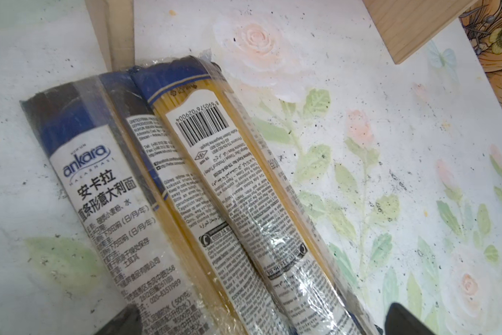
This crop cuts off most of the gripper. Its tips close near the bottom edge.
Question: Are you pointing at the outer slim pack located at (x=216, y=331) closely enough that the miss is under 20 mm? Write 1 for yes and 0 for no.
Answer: 0

